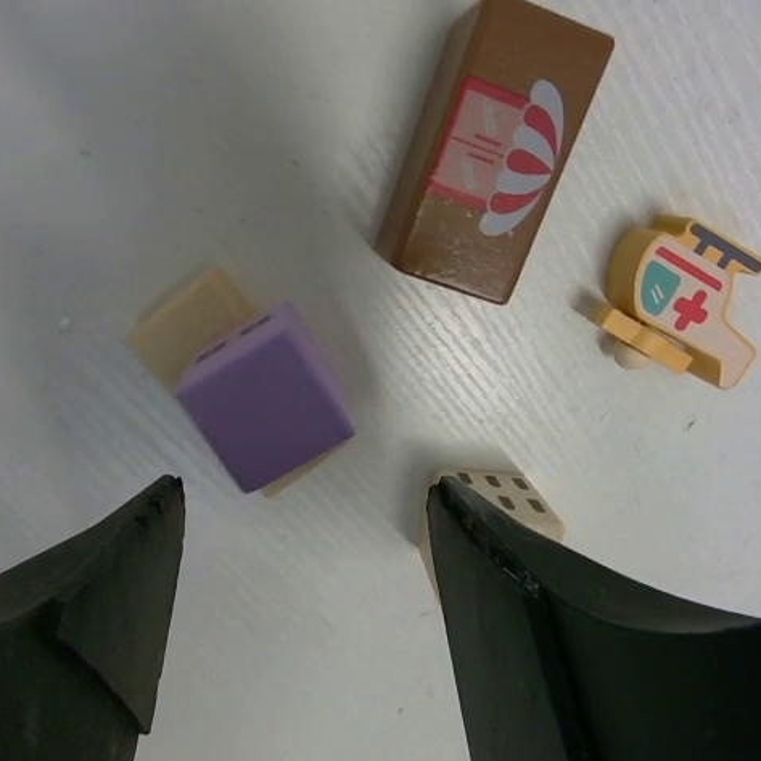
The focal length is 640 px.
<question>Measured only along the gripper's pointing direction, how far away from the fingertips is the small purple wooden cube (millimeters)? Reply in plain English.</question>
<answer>Roughly 10 mm ahead of the tips.</answer>
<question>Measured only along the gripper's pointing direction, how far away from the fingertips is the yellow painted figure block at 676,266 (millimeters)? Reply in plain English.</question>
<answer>48 mm forward.</answer>
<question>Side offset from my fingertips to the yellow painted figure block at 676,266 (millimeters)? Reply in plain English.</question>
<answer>Approximately 95 mm right.</answer>
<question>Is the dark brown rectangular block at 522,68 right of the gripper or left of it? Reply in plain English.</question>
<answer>Right!</answer>
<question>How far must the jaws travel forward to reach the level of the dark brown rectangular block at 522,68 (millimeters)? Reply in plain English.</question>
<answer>55 mm more.</answer>
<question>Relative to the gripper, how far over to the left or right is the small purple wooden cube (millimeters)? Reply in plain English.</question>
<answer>That's 9 mm left.</answer>
